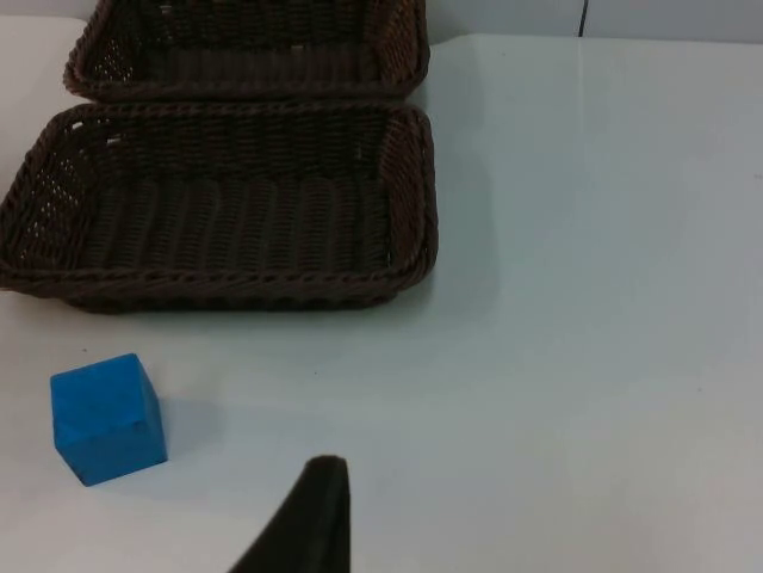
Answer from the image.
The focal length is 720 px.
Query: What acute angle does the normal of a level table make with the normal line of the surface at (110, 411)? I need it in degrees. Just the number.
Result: 3
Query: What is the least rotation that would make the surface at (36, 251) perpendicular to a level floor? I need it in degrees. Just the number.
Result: 21
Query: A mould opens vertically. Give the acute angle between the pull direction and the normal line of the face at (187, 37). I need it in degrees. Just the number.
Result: 74
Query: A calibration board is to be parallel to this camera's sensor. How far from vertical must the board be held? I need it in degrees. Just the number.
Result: 48
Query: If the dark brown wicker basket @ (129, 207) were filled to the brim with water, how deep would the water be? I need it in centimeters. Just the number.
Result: 5.1
